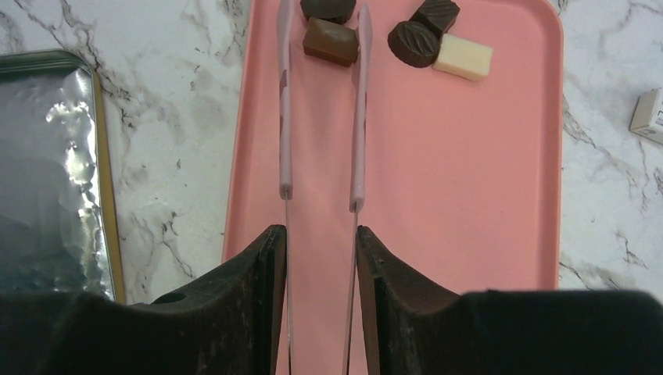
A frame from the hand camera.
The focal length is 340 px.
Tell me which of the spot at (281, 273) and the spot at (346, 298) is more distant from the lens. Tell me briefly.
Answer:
The spot at (346, 298) is deeper.
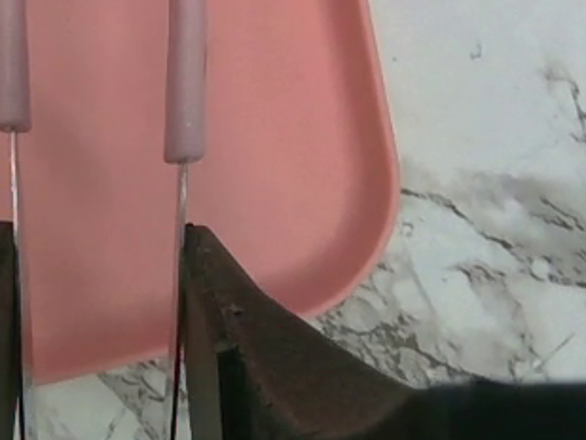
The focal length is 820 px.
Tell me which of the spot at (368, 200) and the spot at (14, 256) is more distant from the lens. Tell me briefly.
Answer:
The spot at (368, 200) is deeper.
